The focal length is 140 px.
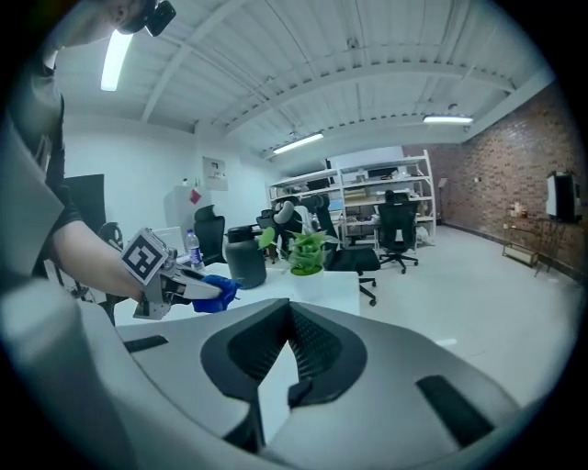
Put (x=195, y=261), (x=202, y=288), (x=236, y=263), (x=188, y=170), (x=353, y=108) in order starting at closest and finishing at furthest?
1. (x=202, y=288)
2. (x=236, y=263)
3. (x=195, y=261)
4. (x=188, y=170)
5. (x=353, y=108)

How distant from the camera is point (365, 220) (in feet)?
9.334

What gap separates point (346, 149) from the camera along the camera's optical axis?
3.304 metres

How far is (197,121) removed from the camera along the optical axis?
1825 mm

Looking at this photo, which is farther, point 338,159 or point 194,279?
point 338,159

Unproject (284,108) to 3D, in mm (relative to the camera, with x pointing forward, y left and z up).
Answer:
(2069, 146, 2242)

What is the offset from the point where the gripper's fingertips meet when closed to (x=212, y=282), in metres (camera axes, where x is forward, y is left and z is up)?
(0.138, 0.152, -0.052)

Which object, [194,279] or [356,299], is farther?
[356,299]

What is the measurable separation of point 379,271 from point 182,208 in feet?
9.110

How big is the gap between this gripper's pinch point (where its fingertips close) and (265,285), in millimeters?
410

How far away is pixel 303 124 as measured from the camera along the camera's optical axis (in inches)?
103.96

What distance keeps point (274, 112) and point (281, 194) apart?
1.975 m

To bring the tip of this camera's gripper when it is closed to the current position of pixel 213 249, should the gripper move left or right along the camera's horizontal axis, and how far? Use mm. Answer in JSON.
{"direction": "left", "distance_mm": 853}

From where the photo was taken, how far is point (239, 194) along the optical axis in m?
2.684

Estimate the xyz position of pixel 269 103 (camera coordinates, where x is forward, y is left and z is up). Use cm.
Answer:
(173.7, 36.2, 203.0)

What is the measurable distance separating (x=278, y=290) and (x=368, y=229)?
162.54 inches

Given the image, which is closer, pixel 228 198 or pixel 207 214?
pixel 207 214

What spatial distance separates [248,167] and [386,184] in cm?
326.0

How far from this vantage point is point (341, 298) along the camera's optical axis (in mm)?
345

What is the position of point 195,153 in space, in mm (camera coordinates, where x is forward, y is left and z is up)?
(1927, 1682, 1321)

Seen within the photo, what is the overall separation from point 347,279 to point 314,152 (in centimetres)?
401.4

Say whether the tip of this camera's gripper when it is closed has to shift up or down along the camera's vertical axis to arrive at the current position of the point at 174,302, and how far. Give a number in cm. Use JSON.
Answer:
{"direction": "down", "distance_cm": 7.5}

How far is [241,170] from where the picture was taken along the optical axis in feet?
8.934

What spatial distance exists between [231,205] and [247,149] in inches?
68.38

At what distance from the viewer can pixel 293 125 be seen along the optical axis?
2.642m

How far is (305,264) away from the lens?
362 mm

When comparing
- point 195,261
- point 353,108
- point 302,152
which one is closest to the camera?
point 195,261
